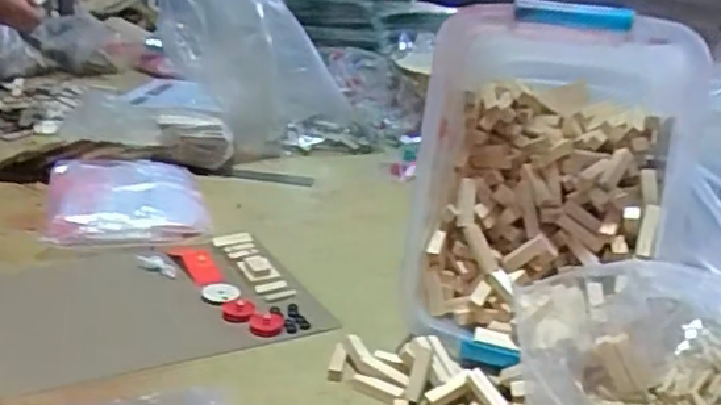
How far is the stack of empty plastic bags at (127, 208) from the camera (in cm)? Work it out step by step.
Edges: (44, 217), (211, 218)
Actual size ~ 19.2 cm
Size in the image = sqrt((211 - 44)**2 + (218 - 217)**2) = 167 px
Focal length ~ 750 px
Distance = focal length * actual size / size in the image = 750 * 19.2 / 167 = 86.2 cm
